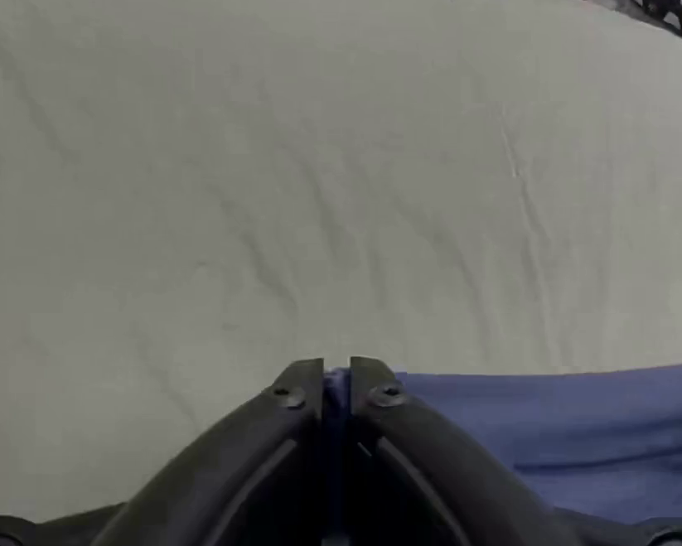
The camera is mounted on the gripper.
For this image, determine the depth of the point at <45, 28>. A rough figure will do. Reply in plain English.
Looks like 0.36 m.
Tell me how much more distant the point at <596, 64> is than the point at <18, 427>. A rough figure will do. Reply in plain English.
Roughly 0.43 m.
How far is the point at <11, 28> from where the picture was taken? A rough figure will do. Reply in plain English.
I'd estimate 0.34 m.
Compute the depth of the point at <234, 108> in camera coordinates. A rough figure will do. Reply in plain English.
Estimated at 0.37 m.
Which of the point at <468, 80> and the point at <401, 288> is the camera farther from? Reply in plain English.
I'd go with the point at <468, 80>.
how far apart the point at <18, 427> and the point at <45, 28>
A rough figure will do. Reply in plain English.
I get 0.37 m.
